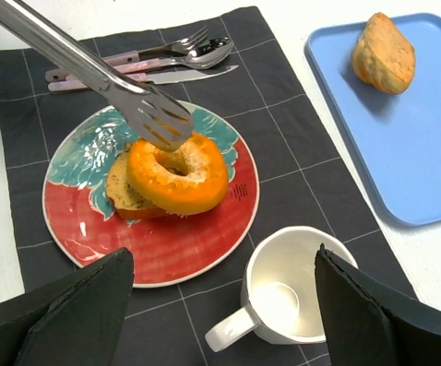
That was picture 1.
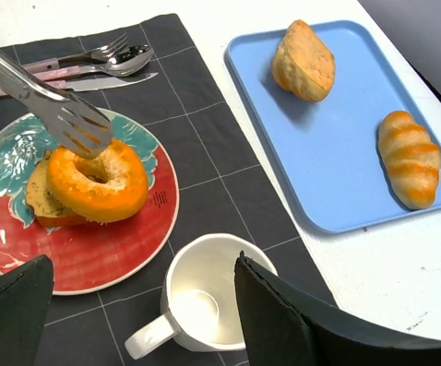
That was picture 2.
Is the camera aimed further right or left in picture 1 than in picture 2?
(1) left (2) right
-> (1) left
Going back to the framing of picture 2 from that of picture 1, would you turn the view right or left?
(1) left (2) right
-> (2) right
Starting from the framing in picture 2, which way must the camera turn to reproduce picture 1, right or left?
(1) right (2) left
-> (2) left
